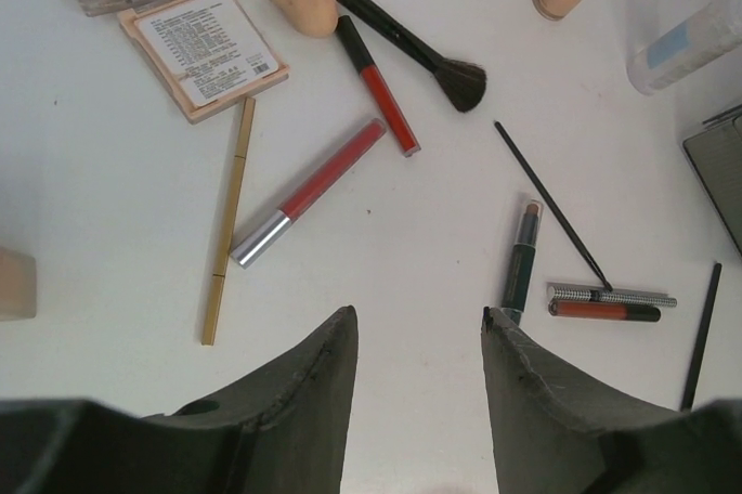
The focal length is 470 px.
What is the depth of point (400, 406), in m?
0.30
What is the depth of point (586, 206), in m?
0.39
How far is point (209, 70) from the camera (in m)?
0.28
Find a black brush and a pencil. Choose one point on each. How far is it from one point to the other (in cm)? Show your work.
Black brush: pixel (460, 78), depth ≈ 33.8 cm
Pencil: pixel (221, 257), depth ≈ 27.2 cm
Offset across the image ≈ 19.6 cm
Depth offset = 33.8 - 27.2 = 6.6 cm
Total distance = √(offset across the image² + depth offset²) = √(19.6² + 6.6²) = 20.7 cm
